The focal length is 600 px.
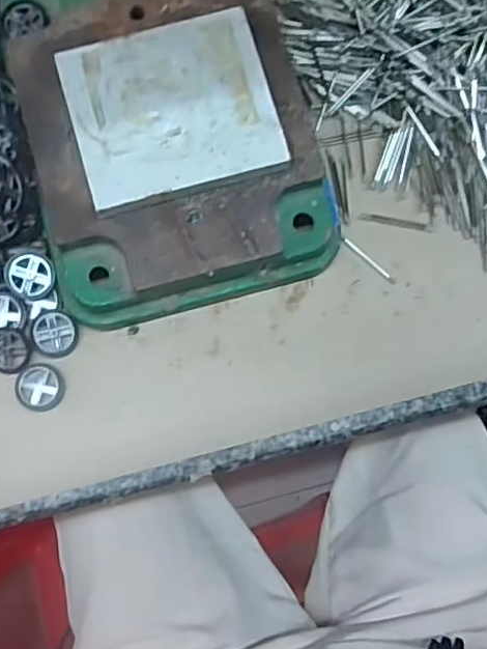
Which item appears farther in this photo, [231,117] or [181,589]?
[181,589]

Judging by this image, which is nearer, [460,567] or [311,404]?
[311,404]

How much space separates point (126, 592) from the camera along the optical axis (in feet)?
1.42

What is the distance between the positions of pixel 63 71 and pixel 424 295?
24.0cm

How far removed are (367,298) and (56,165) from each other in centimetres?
19.4

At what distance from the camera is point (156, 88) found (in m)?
0.33

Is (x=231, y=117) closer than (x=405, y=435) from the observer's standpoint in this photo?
Yes

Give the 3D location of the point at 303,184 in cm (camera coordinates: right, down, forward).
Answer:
(3.1, -7.6, 33.9)

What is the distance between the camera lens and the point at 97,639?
16.62 inches

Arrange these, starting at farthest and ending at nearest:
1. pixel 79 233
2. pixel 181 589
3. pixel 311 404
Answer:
1. pixel 181 589
2. pixel 311 404
3. pixel 79 233

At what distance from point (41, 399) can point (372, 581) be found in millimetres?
332

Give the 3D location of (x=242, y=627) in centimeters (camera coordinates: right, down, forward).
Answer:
(-0.2, 24.3, 46.3)

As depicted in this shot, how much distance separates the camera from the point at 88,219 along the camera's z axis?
32.1 centimetres

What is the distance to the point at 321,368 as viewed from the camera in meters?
0.36

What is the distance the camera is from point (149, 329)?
353 millimetres

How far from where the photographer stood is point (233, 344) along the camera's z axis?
1.156ft

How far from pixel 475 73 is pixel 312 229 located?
0.15 m

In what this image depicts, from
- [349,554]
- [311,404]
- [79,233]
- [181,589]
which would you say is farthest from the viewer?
[349,554]

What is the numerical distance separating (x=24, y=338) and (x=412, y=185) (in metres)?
0.25

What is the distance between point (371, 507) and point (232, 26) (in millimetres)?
415

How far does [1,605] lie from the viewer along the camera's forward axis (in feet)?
2.24

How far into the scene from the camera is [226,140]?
1.061 ft

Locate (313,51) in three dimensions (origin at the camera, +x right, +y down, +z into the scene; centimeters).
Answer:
(4.2, -16.8, 38.9)
